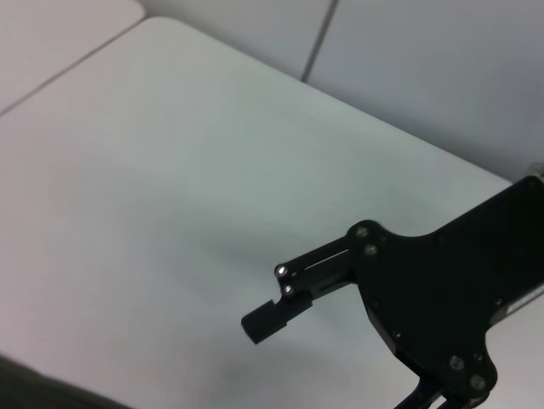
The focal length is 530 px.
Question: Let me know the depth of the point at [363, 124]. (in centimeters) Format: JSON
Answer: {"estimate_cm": 52.5}

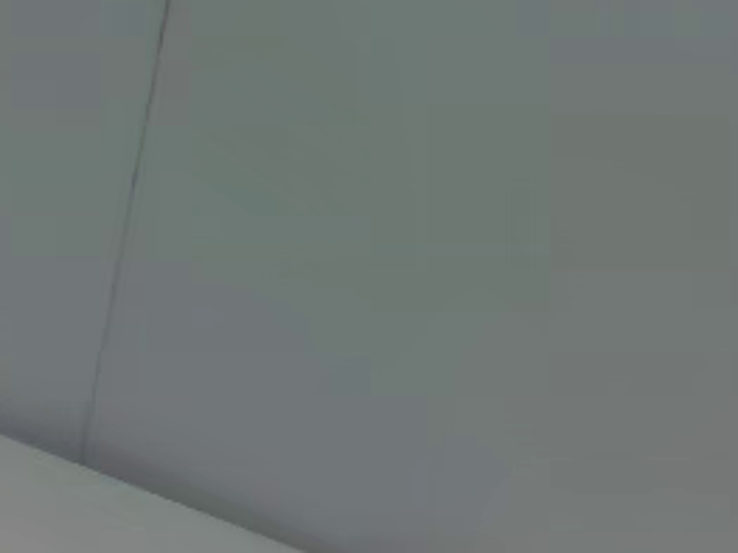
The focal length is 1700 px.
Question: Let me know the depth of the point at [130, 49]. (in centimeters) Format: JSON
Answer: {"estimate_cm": 94.7}

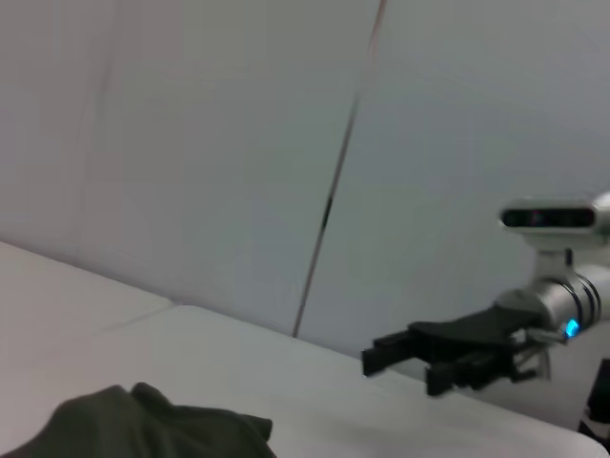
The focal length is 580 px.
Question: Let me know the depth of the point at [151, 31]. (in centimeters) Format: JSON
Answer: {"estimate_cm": 84.3}

